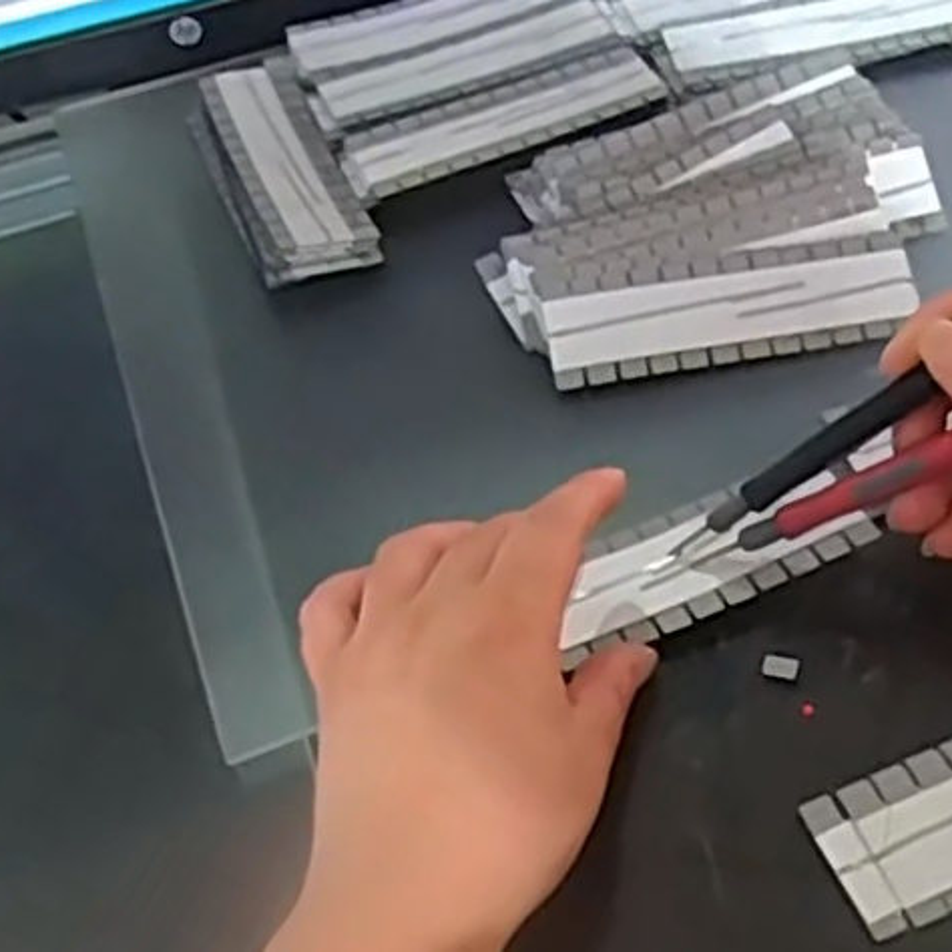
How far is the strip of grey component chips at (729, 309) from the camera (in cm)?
43.3
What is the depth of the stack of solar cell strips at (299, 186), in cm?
50.7
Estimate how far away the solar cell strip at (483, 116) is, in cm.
51.5
